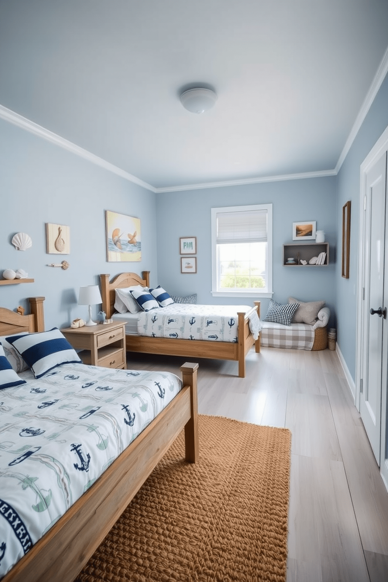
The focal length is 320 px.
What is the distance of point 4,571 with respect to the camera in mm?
845

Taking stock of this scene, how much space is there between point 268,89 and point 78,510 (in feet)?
9.63

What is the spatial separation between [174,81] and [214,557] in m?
2.95

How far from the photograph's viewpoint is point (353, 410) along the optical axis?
9.12 ft

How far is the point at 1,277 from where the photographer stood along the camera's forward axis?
2.81 metres

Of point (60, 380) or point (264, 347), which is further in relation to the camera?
point (264, 347)

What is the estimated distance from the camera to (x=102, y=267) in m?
4.28

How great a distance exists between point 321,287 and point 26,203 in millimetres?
4233

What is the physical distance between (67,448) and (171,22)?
2234 mm

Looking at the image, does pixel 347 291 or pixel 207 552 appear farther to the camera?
pixel 347 291

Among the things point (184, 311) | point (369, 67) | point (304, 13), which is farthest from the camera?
point (184, 311)

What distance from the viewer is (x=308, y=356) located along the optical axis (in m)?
4.36

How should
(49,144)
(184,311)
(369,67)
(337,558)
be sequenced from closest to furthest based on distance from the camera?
(337,558)
(369,67)
(49,144)
(184,311)

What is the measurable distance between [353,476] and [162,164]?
13.2ft

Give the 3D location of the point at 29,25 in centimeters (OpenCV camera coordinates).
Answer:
(-94, -152, 182)

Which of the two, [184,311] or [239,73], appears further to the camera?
[184,311]

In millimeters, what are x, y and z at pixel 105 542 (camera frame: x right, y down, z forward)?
(-423, 1201, 1521)

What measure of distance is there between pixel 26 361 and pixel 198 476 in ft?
4.60

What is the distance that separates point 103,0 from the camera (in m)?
1.66

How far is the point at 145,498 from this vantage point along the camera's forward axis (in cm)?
181

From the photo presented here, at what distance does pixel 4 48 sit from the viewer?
202 cm

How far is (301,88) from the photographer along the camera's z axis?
254cm

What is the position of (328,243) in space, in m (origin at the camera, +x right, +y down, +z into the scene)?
(2.00, -0.70, 4.74)
